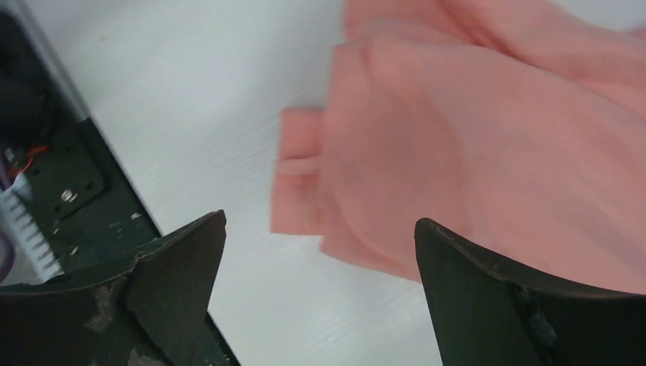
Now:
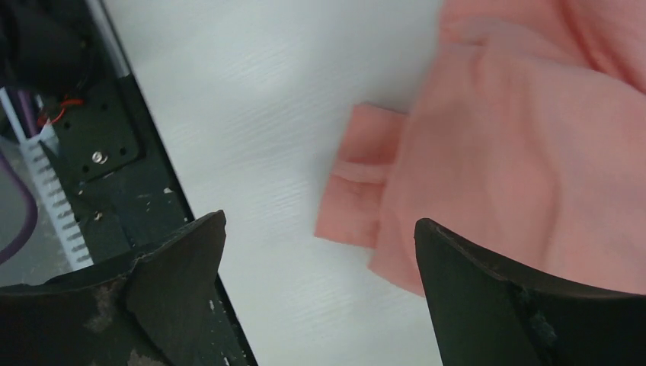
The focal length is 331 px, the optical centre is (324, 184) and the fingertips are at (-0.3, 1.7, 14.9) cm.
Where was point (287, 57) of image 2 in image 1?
[223, 80]
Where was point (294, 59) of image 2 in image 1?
[229, 80]
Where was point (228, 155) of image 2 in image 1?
[185, 173]
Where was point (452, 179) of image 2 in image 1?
[373, 159]
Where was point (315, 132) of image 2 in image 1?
[256, 140]
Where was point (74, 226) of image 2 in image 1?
[53, 264]
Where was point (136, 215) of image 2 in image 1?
[110, 244]
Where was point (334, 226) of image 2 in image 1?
[287, 220]
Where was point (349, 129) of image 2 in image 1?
[282, 132]
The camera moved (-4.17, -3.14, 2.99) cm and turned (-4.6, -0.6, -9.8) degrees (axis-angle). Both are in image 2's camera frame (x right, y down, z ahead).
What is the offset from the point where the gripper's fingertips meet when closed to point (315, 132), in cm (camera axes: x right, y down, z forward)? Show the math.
In image 1: (256, 140)
Lens distortion: small
With the camera's turn undone = (256, 140) rotated by (4.6, 0.6, 9.8) degrees = (269, 102)
Shift in x = 269 − 315 = -46 px
Pixels from centre = 269 − 324 = -55 px
Depth = (focal length × move right − pixels from centre × move ahead) ÷ shift = (331 × (-4.17) − (-55) × 2.99) ÷ (-46) = (-1380.27 − (-164.45)) ÷ (-46) = -1215.82 ÷ (-46) = 26.4 cm
Right of the camera = (x − centre x) × depth ÷ focal length = (315 − 324) × 26.4 ÷ 331 = -0.7 cm
Down from the camera = (y − centre y) × depth ÷ focal length = (132 − 184) × 26.4 ÷ 331 = -4.1 cm
From the fingertips = (right, down, depth) − fingertips = (-0.7, -4.1, 26.4) − (-0.3, 1.7, 14.9) = (-0.4, -5.8, 11.5) cm
If I closed now, would that point be between the fingertips? no
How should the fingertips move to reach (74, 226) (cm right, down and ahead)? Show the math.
In image 1: (53, 264)
Lens distortion: small
With the camera's turn undone = (53, 264) rotated by (4.6, 0.6, 9.8) degrees = (54, 190)
Shift in y = 190 − 226 = -36 px
Pixels from centre = 190 − 184 = 6 px
Depth = (focal length × move down − pixels from centre × move ahead) ÷ shift = (331 × (-3.14) − 6 × 2.99) ÷ (-36) = (-1039.34 − 17.94) ÷ (-36) = -1057.28 ÷ (-36) = 29.4 cm
Right of the camera ≈ -22.6 cm
Down from the camera ≈ 3.8 cm
From the fingertips = (right, down, depth) − fingertips = (-22.6, 3.8, 29.4) − (-0.3, 1.7, 14.9) = (-22.3, 2.1, 14.5) cm
If I closed now, would that point be between the fingertips? no
